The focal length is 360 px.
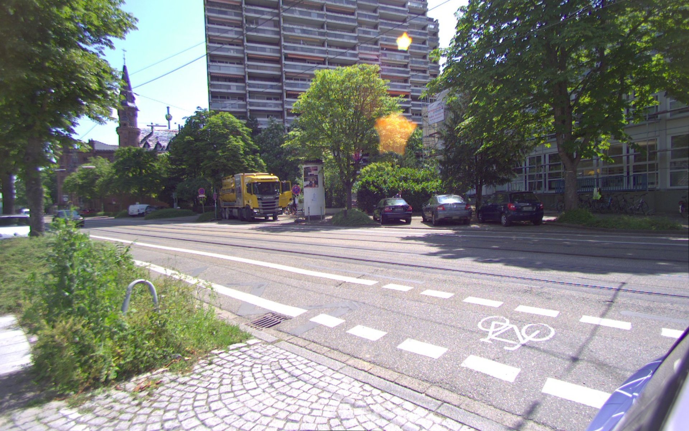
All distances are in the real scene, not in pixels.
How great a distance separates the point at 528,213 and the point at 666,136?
12.1 meters

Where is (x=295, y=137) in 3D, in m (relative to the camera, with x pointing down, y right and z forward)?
(-4.99, -3.15, 24.96)

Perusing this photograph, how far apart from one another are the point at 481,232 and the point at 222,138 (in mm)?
28062

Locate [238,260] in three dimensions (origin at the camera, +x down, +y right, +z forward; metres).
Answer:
(1.19, -2.57, 9.00)

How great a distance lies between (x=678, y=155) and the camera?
19.4m

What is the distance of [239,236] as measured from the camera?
1510cm

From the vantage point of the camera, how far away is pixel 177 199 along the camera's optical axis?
5859cm

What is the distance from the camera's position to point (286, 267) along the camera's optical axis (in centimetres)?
789

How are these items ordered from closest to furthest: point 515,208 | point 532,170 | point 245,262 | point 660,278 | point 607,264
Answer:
point 660,278
point 607,264
point 245,262
point 515,208
point 532,170

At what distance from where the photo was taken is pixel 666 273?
18.8ft

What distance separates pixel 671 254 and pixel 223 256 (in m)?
10.3

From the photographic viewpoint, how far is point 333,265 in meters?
7.85

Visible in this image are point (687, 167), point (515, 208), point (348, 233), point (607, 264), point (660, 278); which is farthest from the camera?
point (687, 167)

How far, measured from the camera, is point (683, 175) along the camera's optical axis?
19.5 meters

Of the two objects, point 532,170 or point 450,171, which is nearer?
point 450,171

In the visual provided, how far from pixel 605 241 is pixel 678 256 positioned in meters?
2.28

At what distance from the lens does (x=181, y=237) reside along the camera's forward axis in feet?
51.0

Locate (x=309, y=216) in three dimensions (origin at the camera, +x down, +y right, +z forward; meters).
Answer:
(0.33, -2.21, 25.66)

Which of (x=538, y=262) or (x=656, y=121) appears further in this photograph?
(x=656, y=121)

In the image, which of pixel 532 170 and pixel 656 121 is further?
pixel 532 170

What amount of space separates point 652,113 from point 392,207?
50.2 feet

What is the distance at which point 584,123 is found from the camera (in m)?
14.8

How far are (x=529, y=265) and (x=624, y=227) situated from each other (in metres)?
7.80
